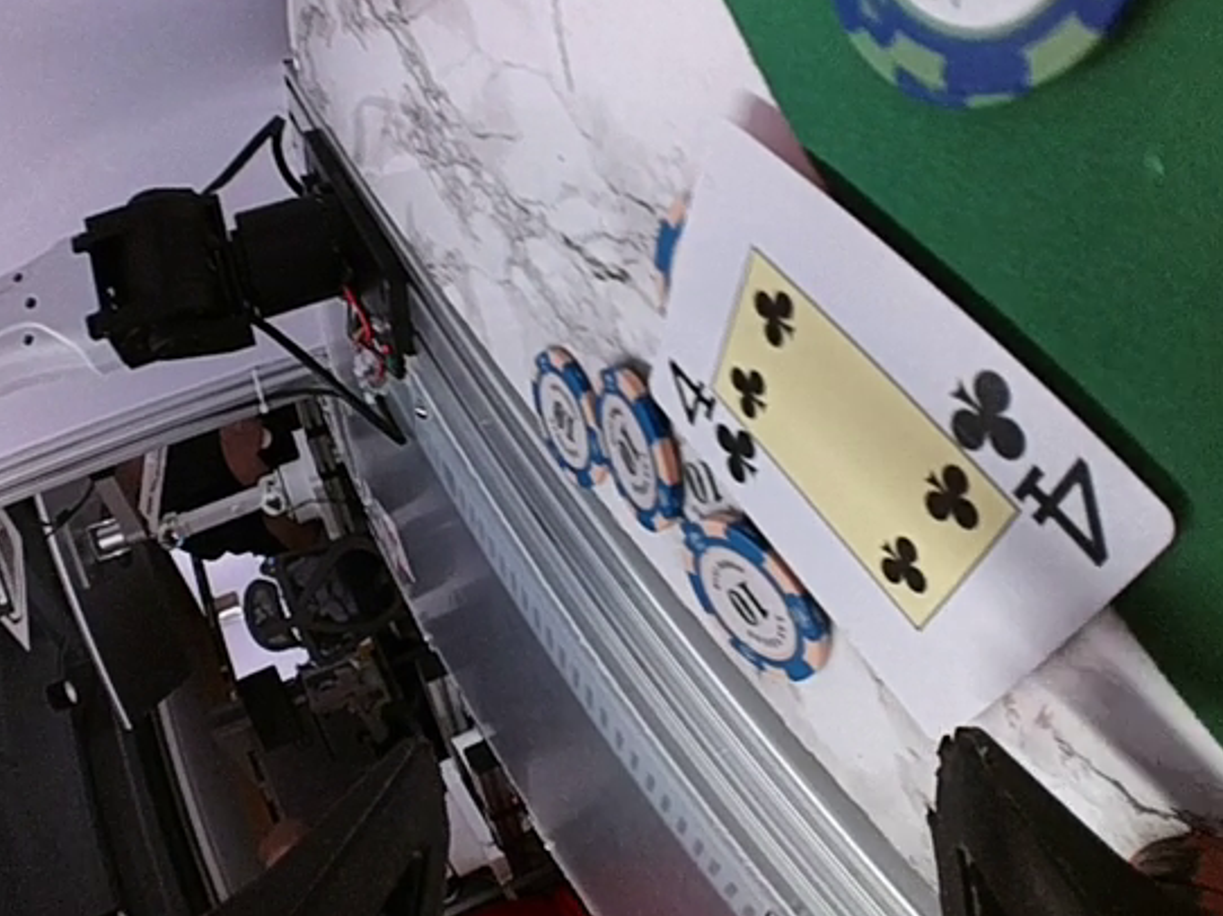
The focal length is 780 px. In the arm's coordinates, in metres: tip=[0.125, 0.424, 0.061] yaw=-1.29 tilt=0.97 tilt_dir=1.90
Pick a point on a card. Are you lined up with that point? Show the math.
Card: at (953, 513)
Spot straight below the gripper: (908, 647)
Gap right in the picture ≈ 0.002 m
Gap up in the picture ≈ 0.029 m
Picture right, in the arm's axes = (cos(yaw), sin(yaw)) = (cos(-1.29), sin(-1.29)) = (0.277, -0.961)
Picture up, in the arm's axes = (-sin(yaw), cos(yaw)) = (0.961, 0.277)
Move = gap right × picture right + gap up × picture up = 0.002 × (0.277, -0.961) + 0.029 × (0.961, 0.277) = (0.028, 0.006) m
Target = tip + move = (0.125, 0.424) + (0.028, 0.006) = (0.153, 0.430) m
Distance to move = √(0.028² + 0.006²) = 0.029 m
Lined up (within 0.02 m)? 0.029 ≥ 0.02, so no
